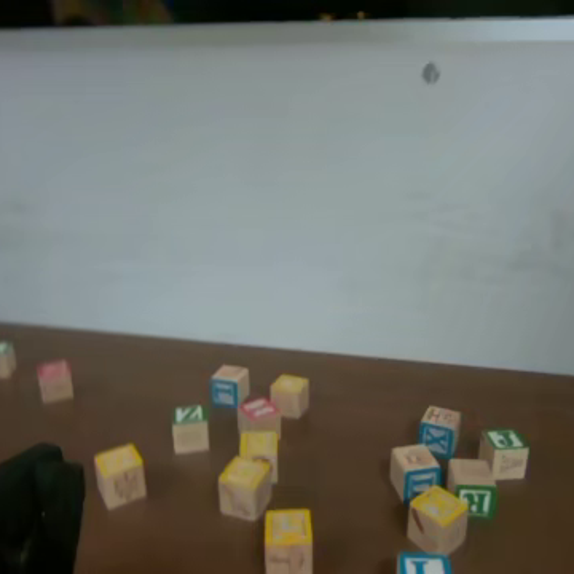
Estimate the plain wooden block at column 243, row 483's real width, not how big it looks in the image. Measure in cm. Roughly is fine.
=> 4 centimeters
